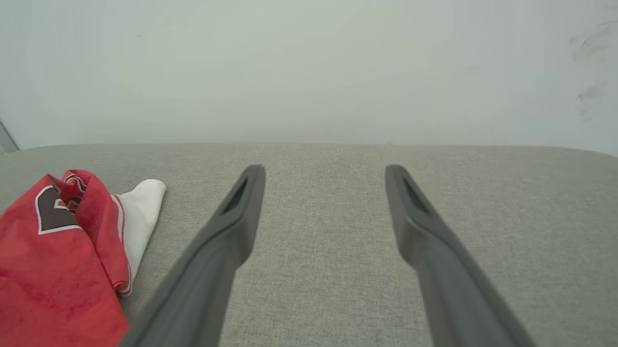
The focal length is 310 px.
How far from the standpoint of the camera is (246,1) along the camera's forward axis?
52.8cm

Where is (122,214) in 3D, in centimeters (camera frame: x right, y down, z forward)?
(-17.7, 3.8, 29.3)

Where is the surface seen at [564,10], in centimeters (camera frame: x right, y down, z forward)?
(40.8, -26.0, 43.8)

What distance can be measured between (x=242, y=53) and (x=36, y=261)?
47.2 cm

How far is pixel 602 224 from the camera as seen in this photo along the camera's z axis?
0.274 meters

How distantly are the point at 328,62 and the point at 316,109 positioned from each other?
0.098m

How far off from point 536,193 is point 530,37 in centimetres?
31.4

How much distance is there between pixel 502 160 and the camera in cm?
38.2

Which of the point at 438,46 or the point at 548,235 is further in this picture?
the point at 438,46

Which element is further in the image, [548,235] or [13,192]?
[13,192]

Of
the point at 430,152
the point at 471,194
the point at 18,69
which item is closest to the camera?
the point at 471,194

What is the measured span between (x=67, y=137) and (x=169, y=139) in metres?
0.315

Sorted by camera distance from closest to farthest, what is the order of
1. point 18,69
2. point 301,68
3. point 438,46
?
point 438,46
point 301,68
point 18,69

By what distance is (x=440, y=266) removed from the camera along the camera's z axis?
7.0cm

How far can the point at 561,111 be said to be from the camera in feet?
1.711

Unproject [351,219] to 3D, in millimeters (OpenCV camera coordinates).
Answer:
(43, 46, 309)

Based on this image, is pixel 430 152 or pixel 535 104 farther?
pixel 535 104

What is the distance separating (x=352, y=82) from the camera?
0.571 meters

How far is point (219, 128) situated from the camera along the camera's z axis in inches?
27.20

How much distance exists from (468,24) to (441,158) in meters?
0.258

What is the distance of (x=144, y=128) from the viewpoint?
73.6 cm

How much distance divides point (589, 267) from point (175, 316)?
31.6 cm

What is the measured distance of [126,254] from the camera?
263mm
